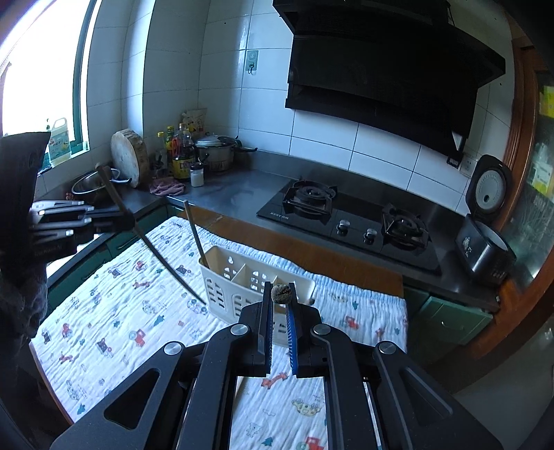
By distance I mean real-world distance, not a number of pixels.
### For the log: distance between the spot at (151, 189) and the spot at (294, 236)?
Looks like 69.5 cm.

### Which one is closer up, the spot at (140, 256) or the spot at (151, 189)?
The closer one is the spot at (140, 256).

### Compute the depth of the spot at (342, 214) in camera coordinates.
It's roughly 86.7 cm from the lens.

